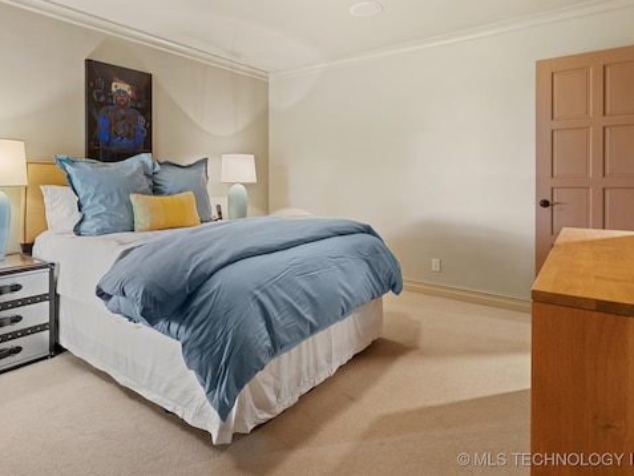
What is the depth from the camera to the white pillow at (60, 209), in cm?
285.5
